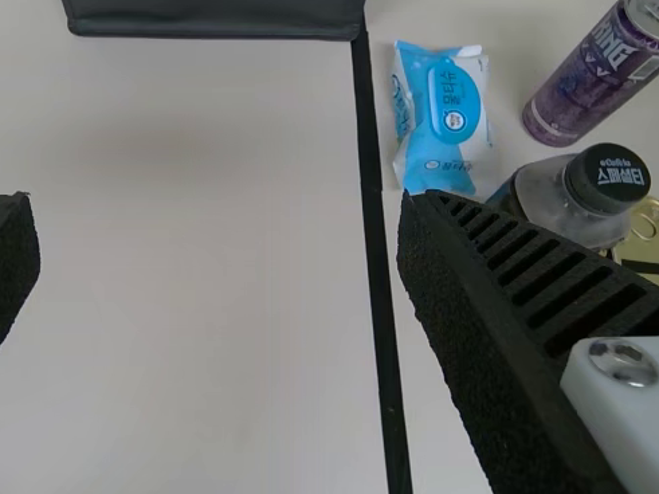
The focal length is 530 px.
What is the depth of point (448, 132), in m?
0.433
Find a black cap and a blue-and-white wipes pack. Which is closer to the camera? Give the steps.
Black cap: pixel (607, 179), depth ≈ 29.3 cm
Blue-and-white wipes pack: pixel (440, 117), depth ≈ 43.6 cm
Compare the depths: 29.3 < 43.6
Closer: black cap
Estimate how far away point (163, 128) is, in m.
0.497
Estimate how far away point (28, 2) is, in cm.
56.1
